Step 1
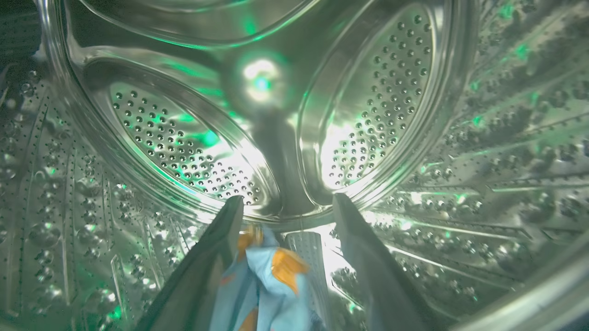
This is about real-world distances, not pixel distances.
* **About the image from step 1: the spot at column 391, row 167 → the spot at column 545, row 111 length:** 7 inches.
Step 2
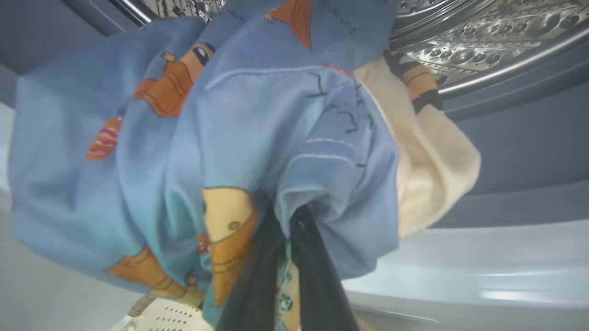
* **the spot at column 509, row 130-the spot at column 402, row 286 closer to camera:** The spot at column 509, row 130.
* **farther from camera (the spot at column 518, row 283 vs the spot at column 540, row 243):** The spot at column 518, row 283.
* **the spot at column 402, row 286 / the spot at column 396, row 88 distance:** 5 inches.
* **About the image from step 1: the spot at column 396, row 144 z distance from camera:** 13 inches.
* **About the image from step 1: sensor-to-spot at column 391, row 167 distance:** 14 inches.
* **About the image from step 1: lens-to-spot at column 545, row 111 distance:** 9 inches.
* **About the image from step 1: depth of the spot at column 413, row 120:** 12 inches.
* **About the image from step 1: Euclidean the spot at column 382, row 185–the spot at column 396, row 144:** 3 inches.
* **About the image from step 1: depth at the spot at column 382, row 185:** 14 inches.
